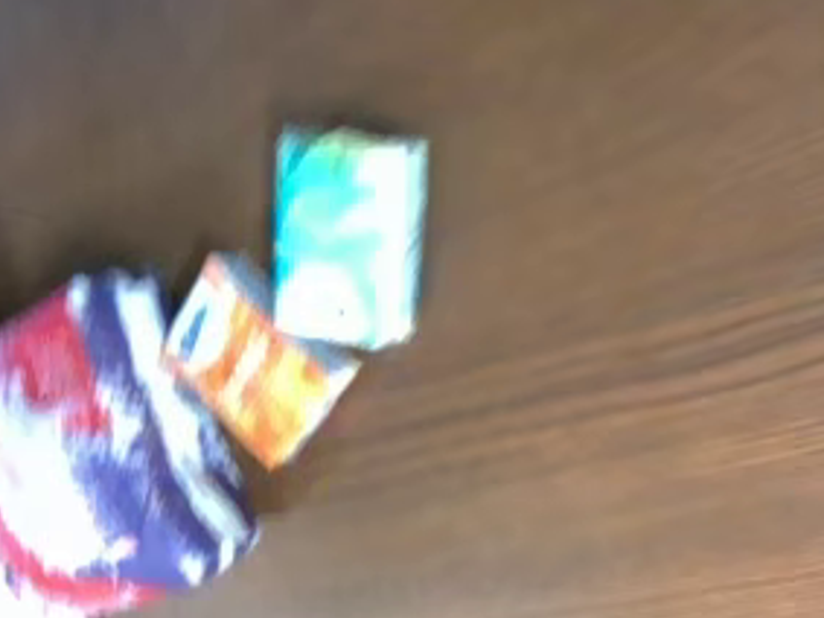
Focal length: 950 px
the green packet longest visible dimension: 7.8cm
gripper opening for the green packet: 5.5cm
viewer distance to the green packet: 34.0cm
